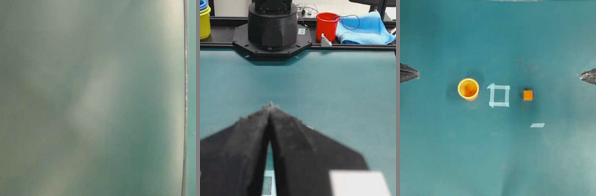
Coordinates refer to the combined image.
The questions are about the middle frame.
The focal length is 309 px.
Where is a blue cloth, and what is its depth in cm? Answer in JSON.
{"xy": [365, 28], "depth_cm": 90.3}
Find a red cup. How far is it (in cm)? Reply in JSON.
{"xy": [327, 24], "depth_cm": 82.5}
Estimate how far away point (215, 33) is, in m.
0.914
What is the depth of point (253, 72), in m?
0.737
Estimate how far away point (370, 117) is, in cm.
59.4
